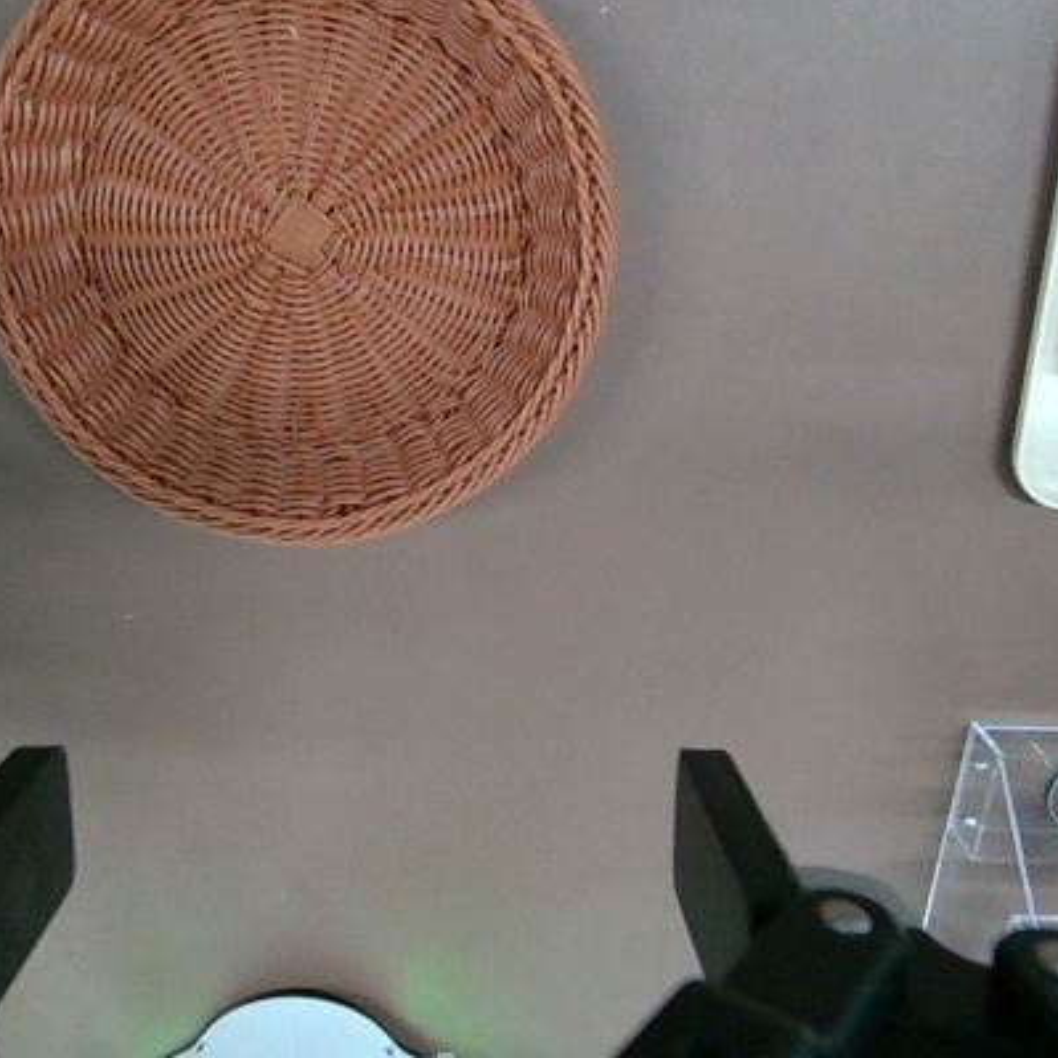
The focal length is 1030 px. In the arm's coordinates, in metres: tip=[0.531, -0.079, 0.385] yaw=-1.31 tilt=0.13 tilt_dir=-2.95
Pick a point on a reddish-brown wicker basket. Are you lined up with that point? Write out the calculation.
Reddish-brown wicker basket: at (300, 210)
Spot straight below the gripper: (435, 326)
Error right in the picture ≈ -0.063 m
Error up in the picture ≈ 0.058 m
Picture right, in the arm's axes = (cos(yaw), sin(yaw)) = (cos(-1.31), sin(-1.31)) = (0.258, -0.966)
Picture up, in the arm's axes = (-sin(yaw), cos(yaw)) = (0.966, 0.258)
Move = error right · picture right + error up · picture up = -0.063 · (0.258, -0.966) + 0.058 · (0.966, 0.258) = (0.040, 0.076) m
Target = tip + move = (0.531, -0.079) + (0.040, 0.076) = (0.571, -0.003) m
Distance to move = √(0.040² + 0.076²) = 0.086 m
Lined up (within 0.02 m)? 0.086 ≥ 0.02, so no
